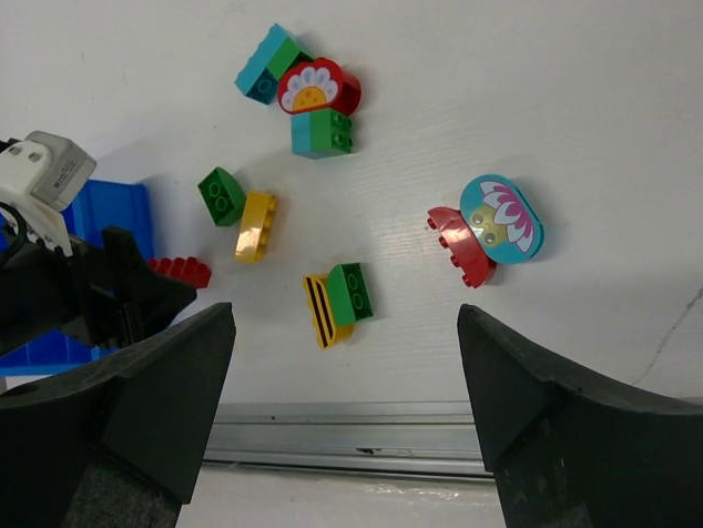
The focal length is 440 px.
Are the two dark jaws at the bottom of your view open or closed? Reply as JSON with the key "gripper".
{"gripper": "open"}
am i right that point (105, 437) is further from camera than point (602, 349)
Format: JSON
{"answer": false}
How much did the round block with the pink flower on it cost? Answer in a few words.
I can't tell from the photo.
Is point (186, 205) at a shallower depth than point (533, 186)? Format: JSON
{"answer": false}
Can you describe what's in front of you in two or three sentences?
I'm looking at a pale, lightly scuffed surface with colourful toy building blocks scattered across it, some of them decorated with flowers or stripes. On the left, a black and white mechanical device is in front of a blue container, next to a red block. A metallic strip runs across the lower part of the view, behind two dark jaws.
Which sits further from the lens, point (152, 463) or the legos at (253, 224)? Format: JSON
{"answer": "legos at (253, 224)"}
